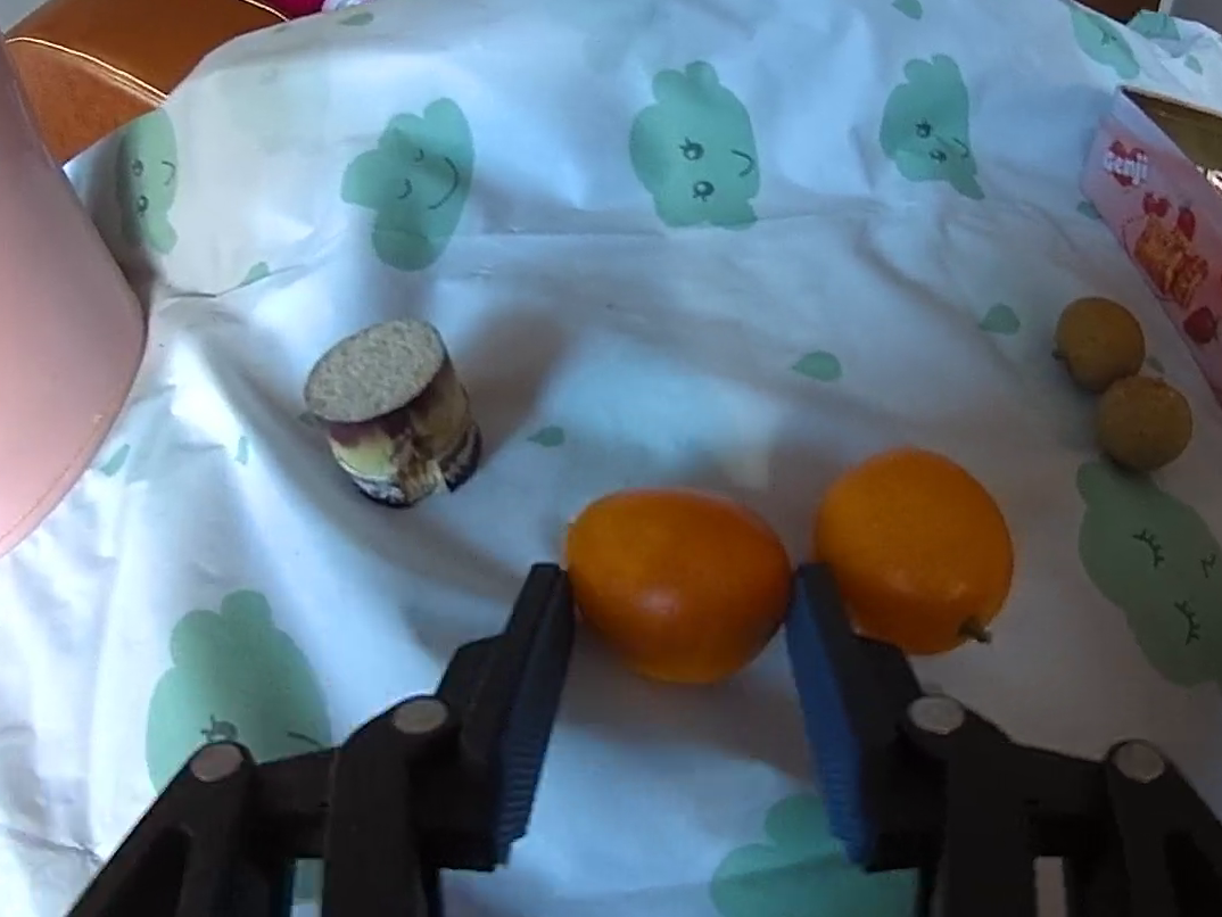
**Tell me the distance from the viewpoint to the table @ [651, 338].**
roughly 17.7 centimetres

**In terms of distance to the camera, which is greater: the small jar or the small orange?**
the small jar

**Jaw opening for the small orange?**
roughly 3.6 centimetres

